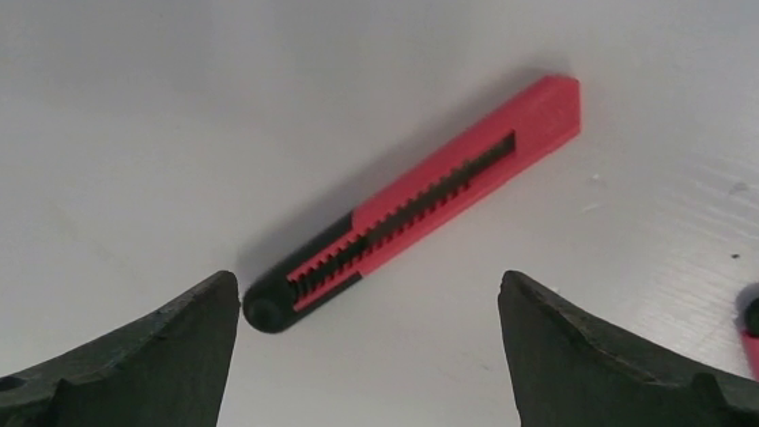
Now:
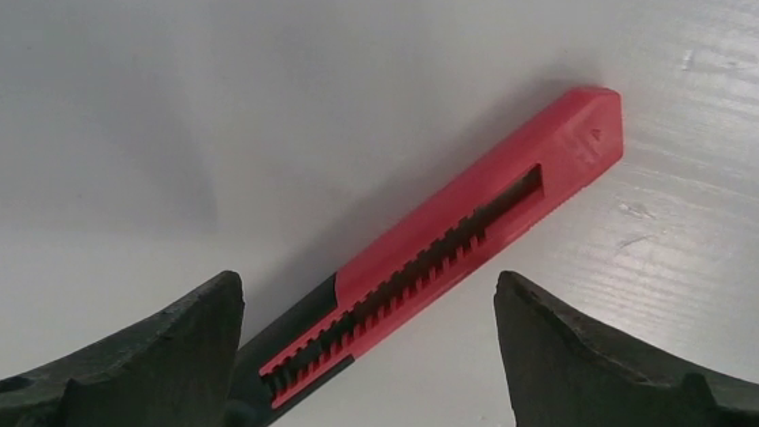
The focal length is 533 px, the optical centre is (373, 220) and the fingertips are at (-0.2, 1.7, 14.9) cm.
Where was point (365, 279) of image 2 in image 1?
[374, 209]
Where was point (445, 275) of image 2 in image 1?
[437, 213]
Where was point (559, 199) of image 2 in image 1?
[529, 160]
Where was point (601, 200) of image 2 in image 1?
[567, 169]
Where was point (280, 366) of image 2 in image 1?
[304, 275]
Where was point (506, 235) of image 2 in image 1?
[486, 187]
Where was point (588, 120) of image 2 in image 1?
[554, 100]
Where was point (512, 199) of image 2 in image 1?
[492, 157]
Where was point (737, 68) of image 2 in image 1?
[681, 69]
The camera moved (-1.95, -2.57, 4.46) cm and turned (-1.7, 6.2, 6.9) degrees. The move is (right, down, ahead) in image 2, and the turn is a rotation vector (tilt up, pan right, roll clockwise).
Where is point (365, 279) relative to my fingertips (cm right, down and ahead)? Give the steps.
Same point in image 1: (374, 209)
Lens distortion: small
Without the rotation = (374, 209) rotated by (1.7, -6.2, -6.9) degrees = (314, 197)
Parallax in y = 197 - 279 = -82 px
Pixels from centre = 197 - 220 = -23 px
Depth = (focal length * move down - pixels from centre * move ahead) / parallax = (533 * (-2.57) - (-23) * 4.46) / (-82) = (-1369.81 - (-102.58)) / (-82) = -1267.23 / (-82) = 15.5 cm
Right of the camera = (x - centre x) * depth / focal length = (365 - 373) * 15.5 / 533 = -0.2 cm
Down from the camera = (y - centre y) * depth / focal length = (279 - 220) * 15.5 / 533 = 1.7 cm
Offset = (right, down, depth) - fingertips = (-0.2, 1.7, 15.5) - (-0.2, 1.7, 14.9) = (0.0, 0.0, 0.6) cm
Between the fingers? yes
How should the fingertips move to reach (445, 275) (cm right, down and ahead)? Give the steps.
Same point in image 1: (437, 213)
Lens distortion: small
Without the rotation = (437, 213) rotated by (1.7, -6.2, -6.9) degrees = (377, 193)
Parallax in y = 193 - 275 = -82 px
Pixels from centre = 193 - 220 = -27 px
Depth = (focal length * move down - pixels from centre * move ahead) / parallax = (533 * (-2.57) - (-27) * 4.46) / (-82) = (-1369.81 - (-120.42)) / (-82) = -1249.39 / (-82) = 15.2 cm
Right of the camera = (x - centre x) * depth / focal length = (445 - 373) * 15.2 / 533 = 2.1 cm
Down from the camera = (y - centre y) * depth / focal length = (275 - 220) * 15.2 / 533 = 1.6 cm
Offset = (right, down, depth) - fingertips = (2.1, 1.6, 15.2) - (-0.2, 1.7, 14.9) = (2.3, -0.1, 0.3) cm
Between the fingers? maybe
